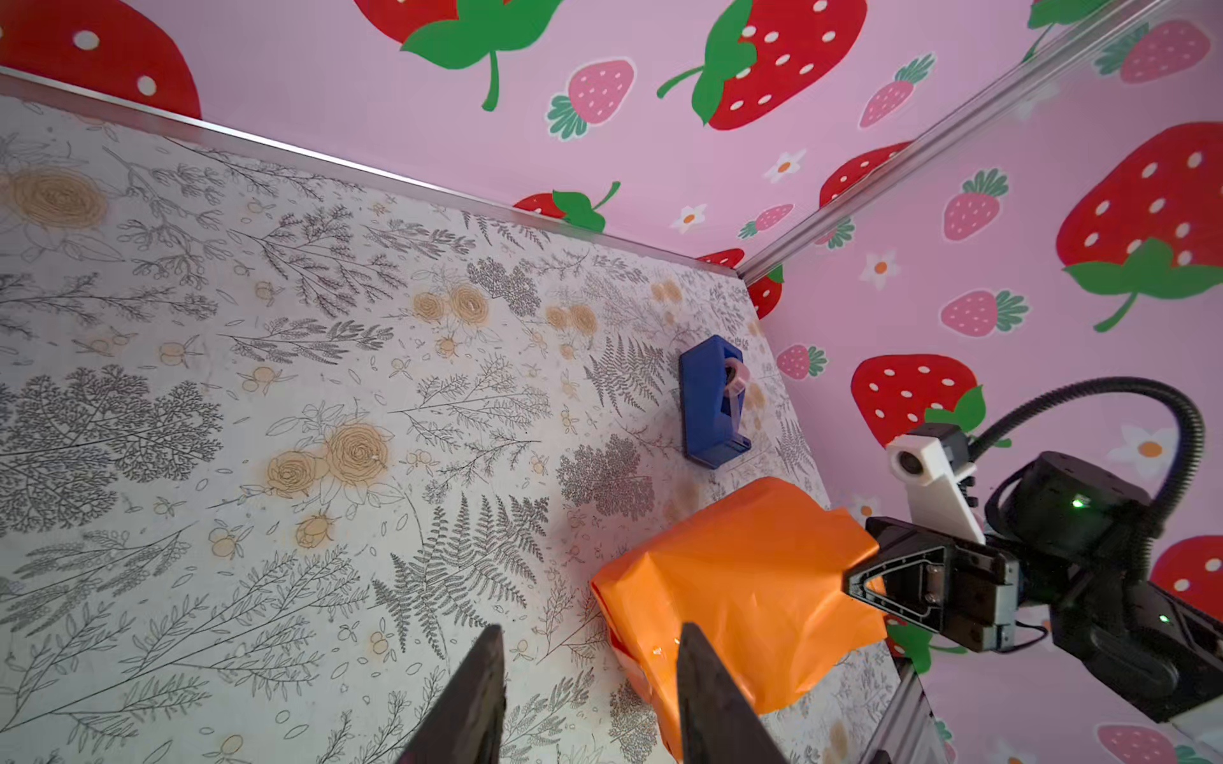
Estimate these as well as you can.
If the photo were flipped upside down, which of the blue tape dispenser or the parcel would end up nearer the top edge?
The parcel.
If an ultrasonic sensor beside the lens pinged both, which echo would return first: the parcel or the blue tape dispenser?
The parcel.
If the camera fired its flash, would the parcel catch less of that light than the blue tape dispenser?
No.
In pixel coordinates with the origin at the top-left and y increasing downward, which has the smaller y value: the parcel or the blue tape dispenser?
The blue tape dispenser.
